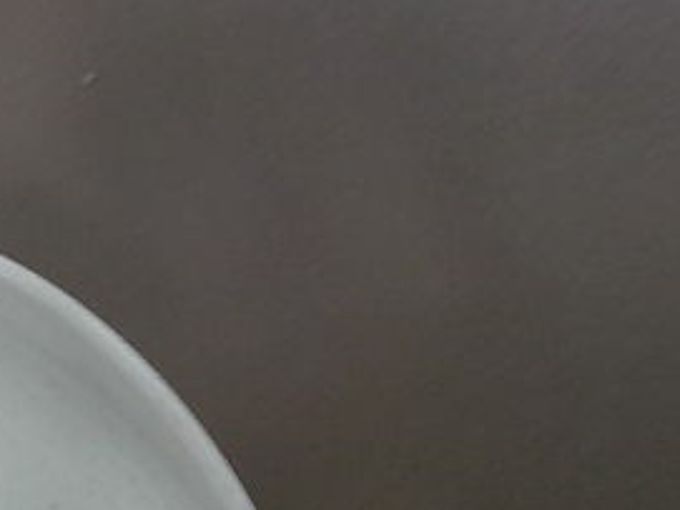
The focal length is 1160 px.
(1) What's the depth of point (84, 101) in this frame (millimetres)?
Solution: 261 millimetres.
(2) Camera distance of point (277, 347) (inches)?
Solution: About 9.3 inches from the camera.
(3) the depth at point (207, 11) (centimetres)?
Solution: Close to 25.6 centimetres.
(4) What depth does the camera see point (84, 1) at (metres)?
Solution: That's 0.266 metres.
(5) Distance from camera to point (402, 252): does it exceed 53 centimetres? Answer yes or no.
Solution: No.
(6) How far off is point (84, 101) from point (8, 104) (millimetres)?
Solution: That's roughly 20 millimetres.
